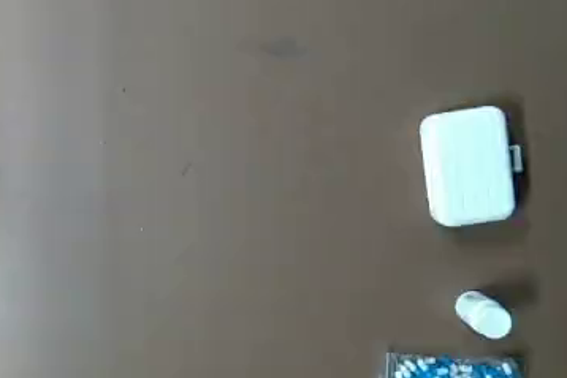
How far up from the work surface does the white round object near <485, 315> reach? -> Its top is 5.6 centimetres up.
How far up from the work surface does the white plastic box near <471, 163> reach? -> Its top is 3.5 centimetres up.
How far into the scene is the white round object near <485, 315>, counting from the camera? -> The camera is 57.2 centimetres from the white round object near <485, 315>.
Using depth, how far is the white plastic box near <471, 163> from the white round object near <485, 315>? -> ~14.3 centimetres
